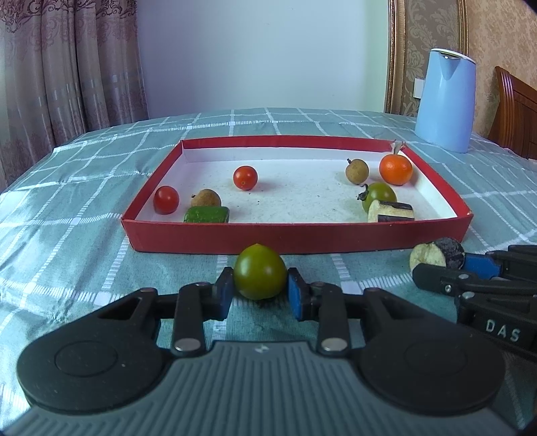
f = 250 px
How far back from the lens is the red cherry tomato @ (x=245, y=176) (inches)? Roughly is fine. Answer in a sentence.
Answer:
Relative to the camera, the red cherry tomato @ (x=245, y=176) sits at a depth of 10 in.
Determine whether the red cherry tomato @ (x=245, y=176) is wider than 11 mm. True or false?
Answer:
true
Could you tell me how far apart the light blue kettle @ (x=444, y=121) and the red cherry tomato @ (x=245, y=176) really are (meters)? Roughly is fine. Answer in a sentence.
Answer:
The actual distance between the light blue kettle @ (x=444, y=121) and the red cherry tomato @ (x=245, y=176) is close to 0.48 m.
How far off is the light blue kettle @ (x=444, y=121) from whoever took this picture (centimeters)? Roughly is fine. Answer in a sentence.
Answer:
Along the camera's viewing axis, the light blue kettle @ (x=444, y=121) is 42 cm out.
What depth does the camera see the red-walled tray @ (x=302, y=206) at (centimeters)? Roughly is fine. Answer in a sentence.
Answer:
Looking through the camera, the red-walled tray @ (x=302, y=206) is about 25 cm away.
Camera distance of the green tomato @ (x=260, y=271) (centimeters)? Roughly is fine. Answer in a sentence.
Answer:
Looking through the camera, the green tomato @ (x=260, y=271) is about 14 cm away.
